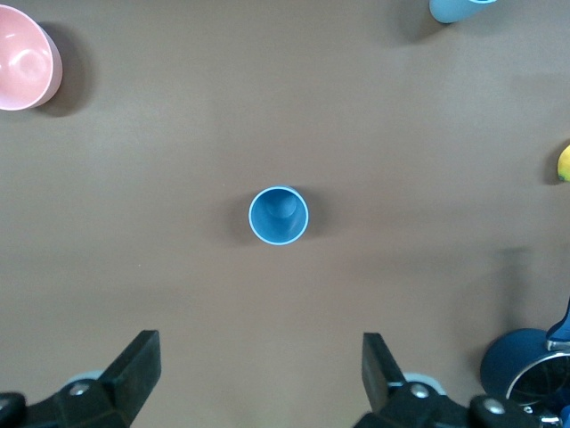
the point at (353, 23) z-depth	50 centimeters
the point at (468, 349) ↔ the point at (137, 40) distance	74 centimeters
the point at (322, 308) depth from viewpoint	59 centimeters
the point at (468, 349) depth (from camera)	60 centimeters
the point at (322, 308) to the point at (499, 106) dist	42 centimeters
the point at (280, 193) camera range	55 centimeters
